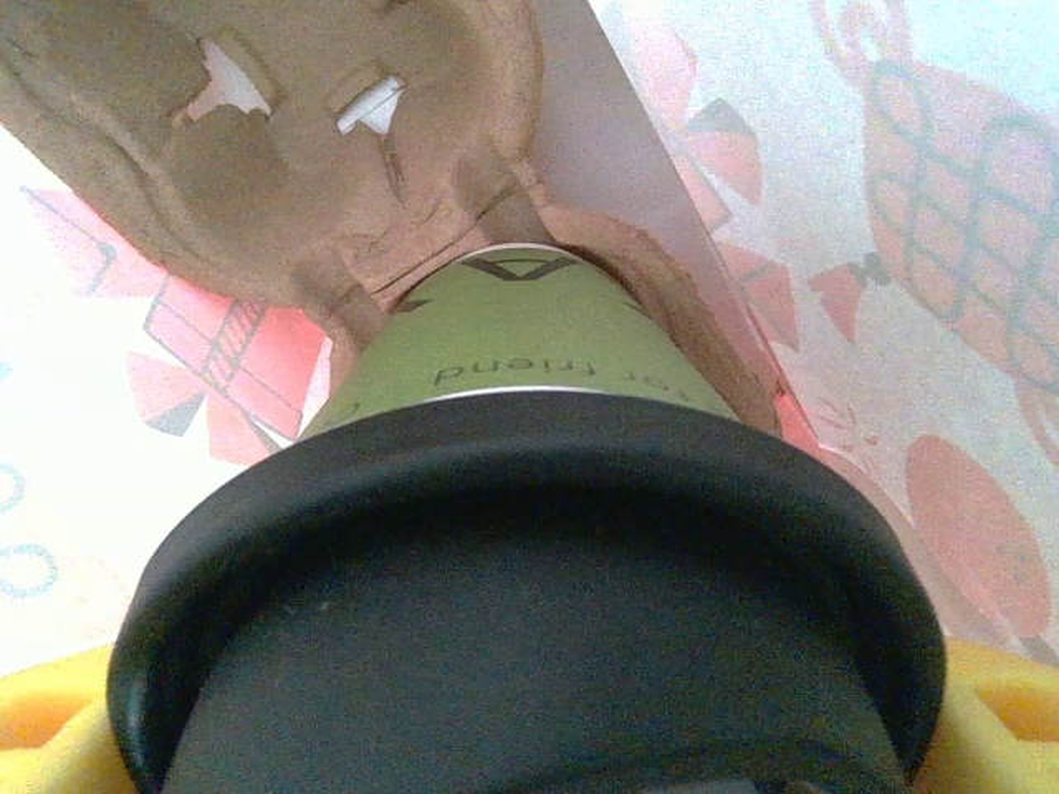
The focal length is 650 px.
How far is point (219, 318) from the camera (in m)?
0.186
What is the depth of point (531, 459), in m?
0.064
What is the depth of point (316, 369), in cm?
18.8
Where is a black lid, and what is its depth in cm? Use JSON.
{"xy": [800, 607], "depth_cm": 7.1}
